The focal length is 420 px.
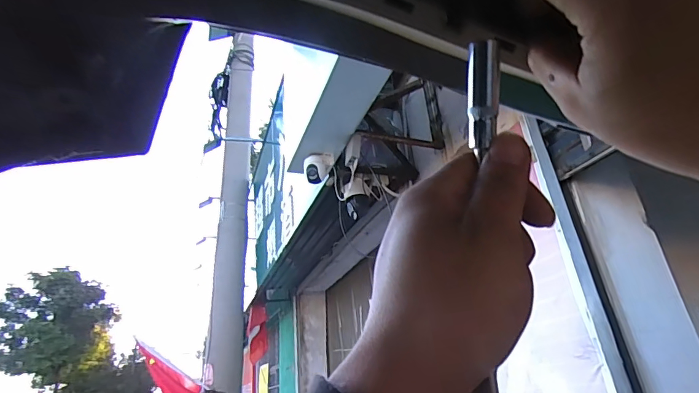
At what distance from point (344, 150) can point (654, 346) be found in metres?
1.307

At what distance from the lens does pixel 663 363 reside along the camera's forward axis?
1.117m

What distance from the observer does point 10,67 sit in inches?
8.39

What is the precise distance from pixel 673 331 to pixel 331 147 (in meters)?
1.377

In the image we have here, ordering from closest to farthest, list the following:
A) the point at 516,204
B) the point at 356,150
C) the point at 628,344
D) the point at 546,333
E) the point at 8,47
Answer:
the point at 516,204 → the point at 8,47 → the point at 628,344 → the point at 546,333 → the point at 356,150

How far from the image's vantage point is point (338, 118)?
1.860 m

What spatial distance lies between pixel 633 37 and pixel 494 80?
0.058 metres

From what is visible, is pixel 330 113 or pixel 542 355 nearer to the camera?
pixel 542 355

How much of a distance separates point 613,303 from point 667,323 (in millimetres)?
169

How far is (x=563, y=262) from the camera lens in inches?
52.60

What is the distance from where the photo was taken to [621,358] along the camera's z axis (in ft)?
3.651

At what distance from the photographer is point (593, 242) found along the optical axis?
1.234 meters

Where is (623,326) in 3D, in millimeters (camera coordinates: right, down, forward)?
(750, 357, 1144)

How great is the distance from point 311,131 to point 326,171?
193 millimetres

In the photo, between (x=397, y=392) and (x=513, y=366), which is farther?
(x=513, y=366)

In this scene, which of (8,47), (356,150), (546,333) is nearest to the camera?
(8,47)

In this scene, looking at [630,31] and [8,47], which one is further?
[8,47]

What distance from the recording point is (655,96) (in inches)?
6.26

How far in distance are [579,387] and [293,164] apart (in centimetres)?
144.2

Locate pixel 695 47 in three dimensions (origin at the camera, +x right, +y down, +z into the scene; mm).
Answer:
(120, -51, 145)

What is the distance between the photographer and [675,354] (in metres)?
1.139

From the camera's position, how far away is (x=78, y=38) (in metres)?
0.211

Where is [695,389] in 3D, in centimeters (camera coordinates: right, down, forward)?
(91.8, 51.2, 111.1)
